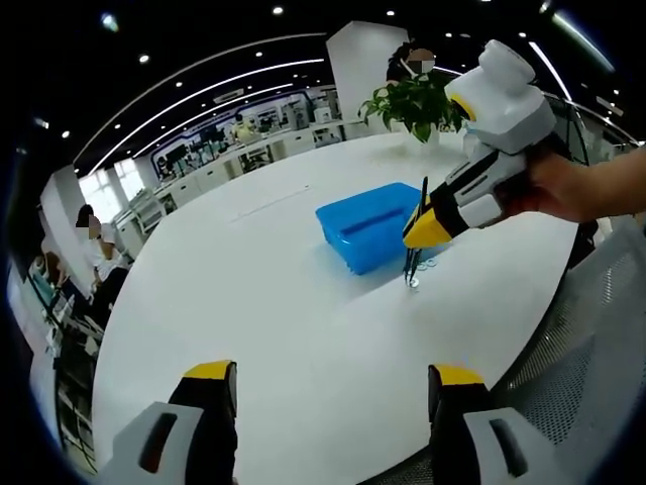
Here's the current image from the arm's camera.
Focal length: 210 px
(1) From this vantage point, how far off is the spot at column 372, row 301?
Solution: 0.240 m from the camera.
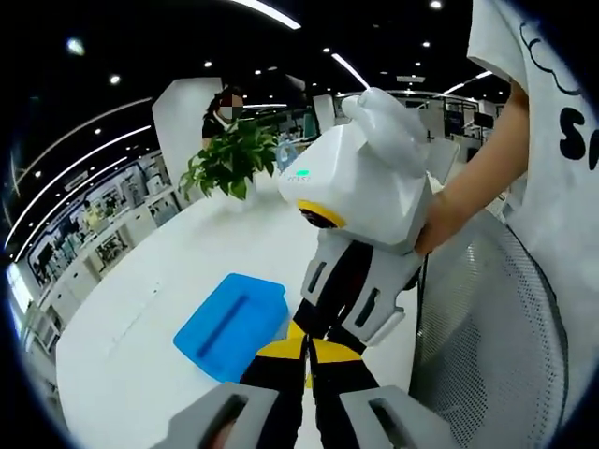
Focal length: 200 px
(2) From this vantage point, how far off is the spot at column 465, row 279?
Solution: 0.222 m from the camera.
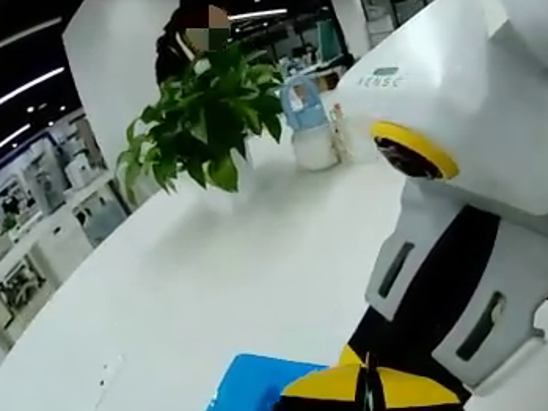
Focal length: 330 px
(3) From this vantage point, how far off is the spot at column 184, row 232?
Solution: 0.732 m from the camera.
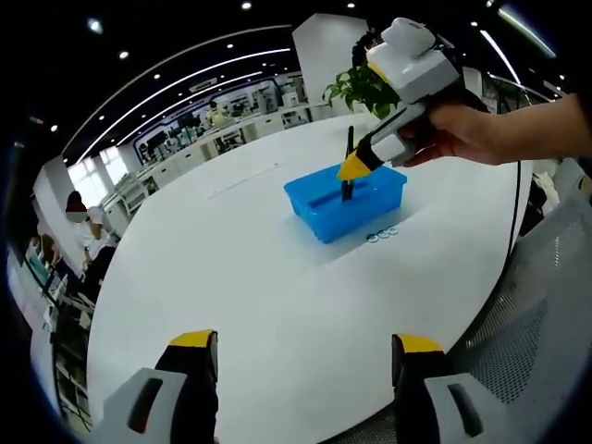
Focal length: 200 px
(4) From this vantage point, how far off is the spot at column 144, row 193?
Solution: 1.883 m from the camera.
